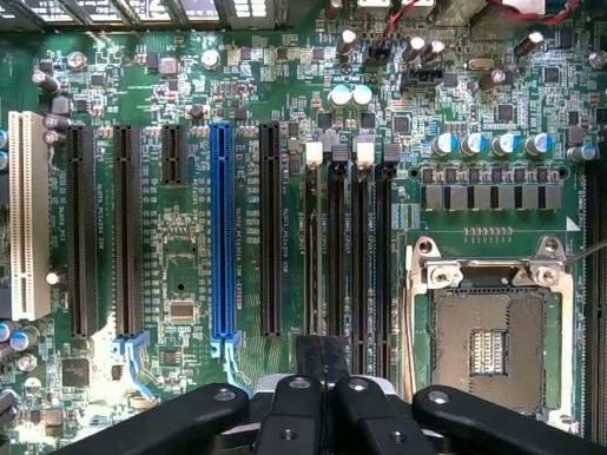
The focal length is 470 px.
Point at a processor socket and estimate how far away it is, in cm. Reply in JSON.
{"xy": [488, 343], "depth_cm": 20.1}
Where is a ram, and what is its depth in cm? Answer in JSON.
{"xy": [335, 272], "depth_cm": 19.9}
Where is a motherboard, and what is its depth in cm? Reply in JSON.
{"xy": [173, 252], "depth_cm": 20.0}
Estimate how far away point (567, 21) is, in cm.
20.1
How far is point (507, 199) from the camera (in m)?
0.20
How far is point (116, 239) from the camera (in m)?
0.20
